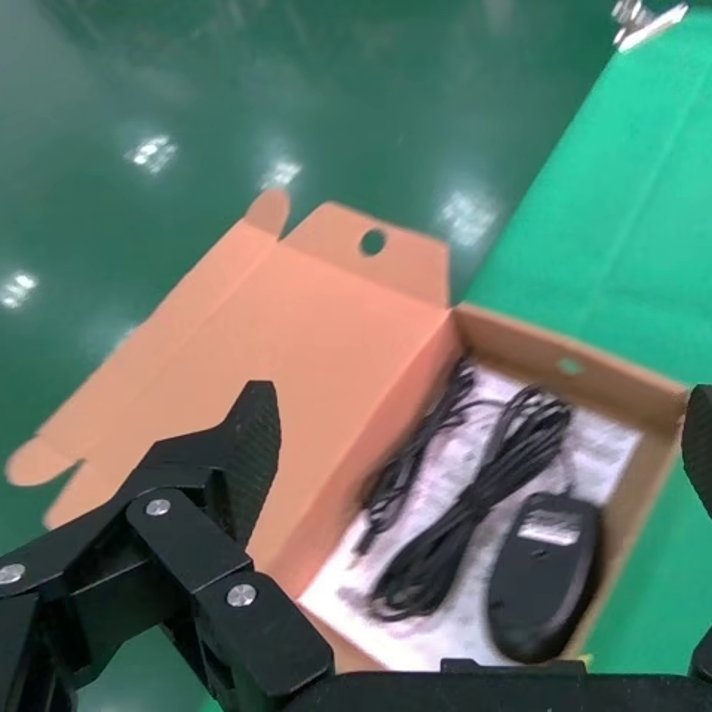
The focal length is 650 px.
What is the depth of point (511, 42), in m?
0.66
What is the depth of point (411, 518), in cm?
42.1
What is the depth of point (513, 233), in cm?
52.3
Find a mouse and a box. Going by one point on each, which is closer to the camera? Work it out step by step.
Mouse: at (543, 582), depth ~ 36.1 cm
Box: at (312, 310), depth ~ 49.3 cm
Comparison: 36.1 < 49.3
Closer to the camera: mouse
